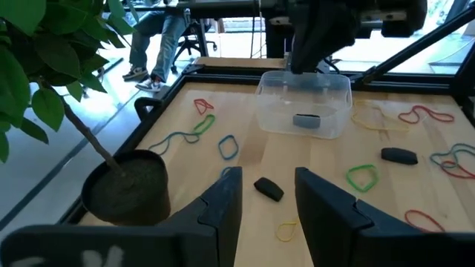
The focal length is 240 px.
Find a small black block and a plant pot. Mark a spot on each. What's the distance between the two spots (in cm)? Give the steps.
Small black block: pixel (266, 186), depth ≈ 41.6 cm
Plant pot: pixel (126, 199), depth ≈ 34.0 cm
Difference in the image plane ≈ 20.7 cm
Depth difference = 41.6 - 34.0 = 7.6 cm
Distance = √(difference in the image plane² + depth difference²) = √(20.7² + 7.6²) = 22.1 cm
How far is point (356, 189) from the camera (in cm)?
41.3
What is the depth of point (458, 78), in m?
0.559
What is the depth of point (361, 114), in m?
0.558
